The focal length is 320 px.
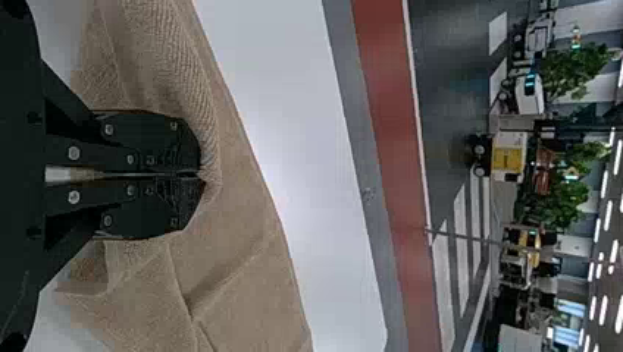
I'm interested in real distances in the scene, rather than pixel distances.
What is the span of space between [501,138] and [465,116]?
797mm

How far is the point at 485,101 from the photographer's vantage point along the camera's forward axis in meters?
5.628

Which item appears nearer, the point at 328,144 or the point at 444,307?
the point at 328,144

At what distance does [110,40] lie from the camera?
25.2cm

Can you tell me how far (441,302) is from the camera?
410.9 cm

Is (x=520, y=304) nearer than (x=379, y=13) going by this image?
No

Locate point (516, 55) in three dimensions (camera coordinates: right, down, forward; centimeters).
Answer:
(503.5, -295.2, 774.8)

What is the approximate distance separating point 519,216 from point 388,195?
865.5cm

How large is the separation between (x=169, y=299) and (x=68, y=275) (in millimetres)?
84

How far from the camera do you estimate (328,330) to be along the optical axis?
1.765 feet

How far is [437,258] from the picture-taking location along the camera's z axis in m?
3.846

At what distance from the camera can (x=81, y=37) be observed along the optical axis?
9.59 inches

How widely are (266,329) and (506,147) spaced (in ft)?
17.023

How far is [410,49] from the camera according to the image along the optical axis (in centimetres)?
284.9

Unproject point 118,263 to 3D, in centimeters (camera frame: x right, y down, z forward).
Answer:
(-15.4, 7.1, 25.2)

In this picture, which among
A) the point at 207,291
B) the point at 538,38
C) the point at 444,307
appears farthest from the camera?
the point at 538,38

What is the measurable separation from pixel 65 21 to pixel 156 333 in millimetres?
268

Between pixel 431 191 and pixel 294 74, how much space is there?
3447mm

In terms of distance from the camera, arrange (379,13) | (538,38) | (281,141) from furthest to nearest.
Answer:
(538,38) > (379,13) > (281,141)

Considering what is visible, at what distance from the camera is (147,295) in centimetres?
28.2

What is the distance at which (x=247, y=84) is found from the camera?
0.369 m

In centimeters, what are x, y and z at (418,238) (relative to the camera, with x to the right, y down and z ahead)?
(112.2, 67.4, 335.4)
